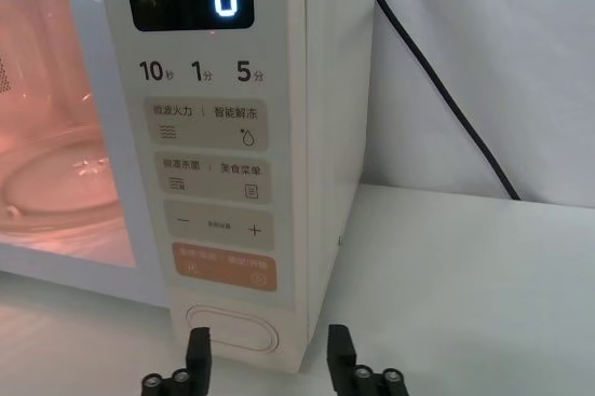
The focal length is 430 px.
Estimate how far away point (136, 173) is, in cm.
21.6
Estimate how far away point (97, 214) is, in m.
0.363
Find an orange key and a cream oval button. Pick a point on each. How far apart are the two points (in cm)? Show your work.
Orange key: pixel (225, 267), depth ≈ 22.6 cm
Cream oval button: pixel (230, 329), depth ≈ 25.0 cm
Offset across the image ≈ 4.0 cm
Depth offset = 25.0 − 22.6 = 2.4 cm
Total distance = √(offset across the image² + depth offset²) = √(4.0² + 2.4²) = 4.7 cm
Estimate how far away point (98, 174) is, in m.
0.426
